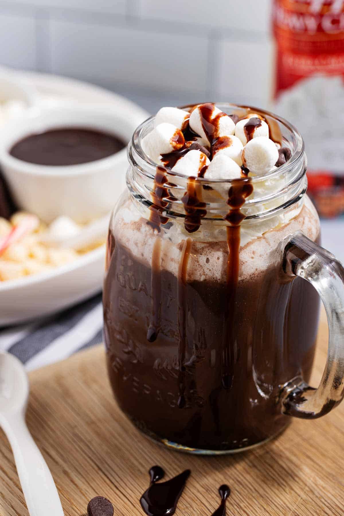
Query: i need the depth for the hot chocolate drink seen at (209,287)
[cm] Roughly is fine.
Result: 37 cm
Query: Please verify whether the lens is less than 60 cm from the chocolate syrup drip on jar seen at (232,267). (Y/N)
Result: Y
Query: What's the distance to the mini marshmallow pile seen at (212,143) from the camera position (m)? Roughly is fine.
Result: 0.38 m
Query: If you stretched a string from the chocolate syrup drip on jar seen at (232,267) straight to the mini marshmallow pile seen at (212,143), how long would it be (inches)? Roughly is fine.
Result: 2 in
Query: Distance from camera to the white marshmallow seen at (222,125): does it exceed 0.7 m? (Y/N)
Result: N
